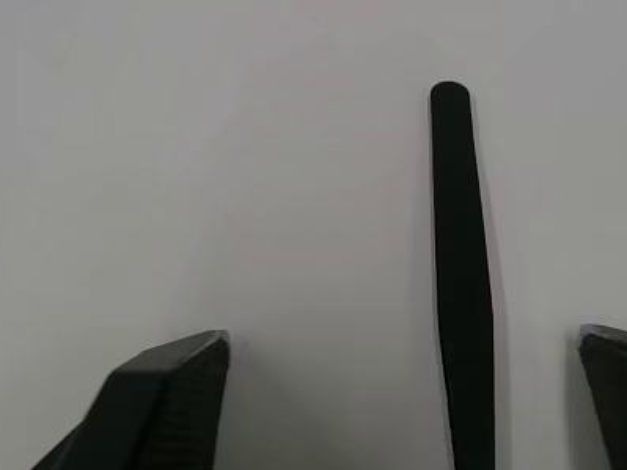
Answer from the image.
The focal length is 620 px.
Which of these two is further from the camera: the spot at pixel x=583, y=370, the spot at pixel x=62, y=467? the spot at pixel x=583, y=370
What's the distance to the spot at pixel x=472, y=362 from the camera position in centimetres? 10.0 centimetres
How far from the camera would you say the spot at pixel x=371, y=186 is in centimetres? 12.4 centimetres
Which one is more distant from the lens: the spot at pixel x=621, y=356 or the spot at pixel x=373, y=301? the spot at pixel x=373, y=301
